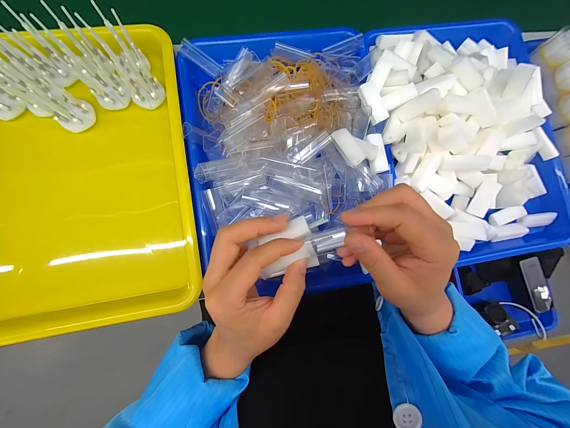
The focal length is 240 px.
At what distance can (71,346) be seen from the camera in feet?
4.348

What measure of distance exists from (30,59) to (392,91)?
40.4 cm

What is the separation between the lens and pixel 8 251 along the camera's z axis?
294mm

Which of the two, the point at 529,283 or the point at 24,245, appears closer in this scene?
the point at 24,245

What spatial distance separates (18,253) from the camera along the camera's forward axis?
0.997 feet

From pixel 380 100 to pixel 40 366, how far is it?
1870mm

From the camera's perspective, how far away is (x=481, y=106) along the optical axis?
0.289 m

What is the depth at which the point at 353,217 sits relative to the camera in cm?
18.7

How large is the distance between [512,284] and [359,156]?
0.648m

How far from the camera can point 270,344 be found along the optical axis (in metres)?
0.208

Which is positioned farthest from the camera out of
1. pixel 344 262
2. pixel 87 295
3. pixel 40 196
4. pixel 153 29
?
pixel 87 295

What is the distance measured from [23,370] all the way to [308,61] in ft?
5.919

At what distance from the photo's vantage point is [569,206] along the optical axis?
332 mm

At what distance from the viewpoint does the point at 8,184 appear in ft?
0.984

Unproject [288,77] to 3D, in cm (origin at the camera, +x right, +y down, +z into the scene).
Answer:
(0.4, -17.8, 31.9)

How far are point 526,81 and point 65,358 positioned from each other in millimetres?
2013

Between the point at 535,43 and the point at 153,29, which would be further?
the point at 535,43

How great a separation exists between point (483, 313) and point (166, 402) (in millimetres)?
676

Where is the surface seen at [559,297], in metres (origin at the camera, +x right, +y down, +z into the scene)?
(1.568, 0.478, 1.399)

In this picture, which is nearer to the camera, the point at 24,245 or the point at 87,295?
the point at 24,245

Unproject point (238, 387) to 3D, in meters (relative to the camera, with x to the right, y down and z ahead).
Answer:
(-0.042, 0.158, 0.222)

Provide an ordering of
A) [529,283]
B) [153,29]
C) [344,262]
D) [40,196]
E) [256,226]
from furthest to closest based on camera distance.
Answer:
1. [529,283]
2. [40,196]
3. [153,29]
4. [344,262]
5. [256,226]

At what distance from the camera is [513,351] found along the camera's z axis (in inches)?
45.14
